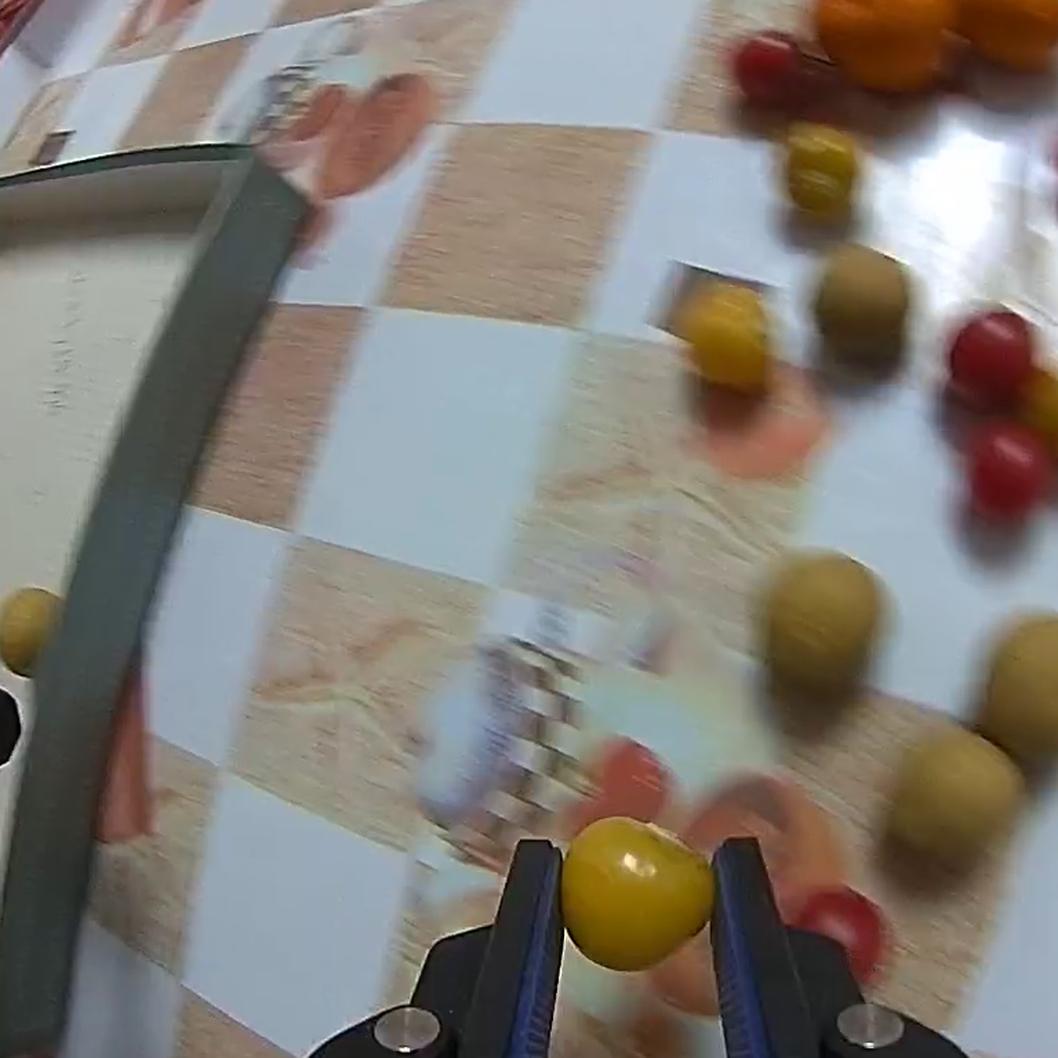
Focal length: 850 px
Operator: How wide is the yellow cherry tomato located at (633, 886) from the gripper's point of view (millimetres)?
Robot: Maybe 21mm.
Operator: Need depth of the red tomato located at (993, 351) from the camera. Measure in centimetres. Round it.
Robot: About 15cm from the camera.
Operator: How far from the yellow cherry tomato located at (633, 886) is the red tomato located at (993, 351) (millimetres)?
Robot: Approximately 125mm.
